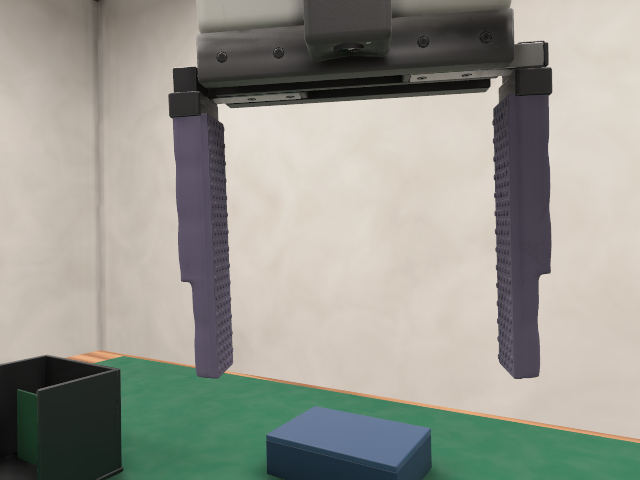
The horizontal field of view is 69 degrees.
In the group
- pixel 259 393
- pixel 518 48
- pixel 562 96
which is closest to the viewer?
pixel 518 48

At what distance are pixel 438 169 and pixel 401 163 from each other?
0.19 meters

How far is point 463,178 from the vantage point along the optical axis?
2135 millimetres

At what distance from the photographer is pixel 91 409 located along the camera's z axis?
57.8 cm

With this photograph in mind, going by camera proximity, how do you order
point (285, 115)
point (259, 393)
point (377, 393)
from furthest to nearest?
point (285, 115) > point (377, 393) > point (259, 393)

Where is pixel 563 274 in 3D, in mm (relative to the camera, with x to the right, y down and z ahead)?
(1007, 143, 1922)

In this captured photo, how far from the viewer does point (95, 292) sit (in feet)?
11.54

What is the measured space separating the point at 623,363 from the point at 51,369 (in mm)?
1963

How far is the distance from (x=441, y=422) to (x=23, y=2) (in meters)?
3.74

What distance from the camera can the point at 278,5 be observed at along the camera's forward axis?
0.623ft

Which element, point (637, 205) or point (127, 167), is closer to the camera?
point (637, 205)

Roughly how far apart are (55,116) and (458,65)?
374.0 centimetres

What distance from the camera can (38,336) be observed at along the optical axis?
10.356ft

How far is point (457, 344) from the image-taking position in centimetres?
214.8

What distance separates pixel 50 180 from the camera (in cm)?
324.9

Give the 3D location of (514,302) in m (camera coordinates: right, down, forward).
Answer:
(0.082, 0.026, 0.195)

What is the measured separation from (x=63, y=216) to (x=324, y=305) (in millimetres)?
2090

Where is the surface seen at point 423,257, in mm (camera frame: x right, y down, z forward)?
(497, 84, 2232)

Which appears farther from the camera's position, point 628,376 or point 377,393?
point 377,393

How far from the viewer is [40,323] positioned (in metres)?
3.17

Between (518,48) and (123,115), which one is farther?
(123,115)

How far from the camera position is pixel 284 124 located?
2659mm

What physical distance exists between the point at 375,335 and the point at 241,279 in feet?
3.02
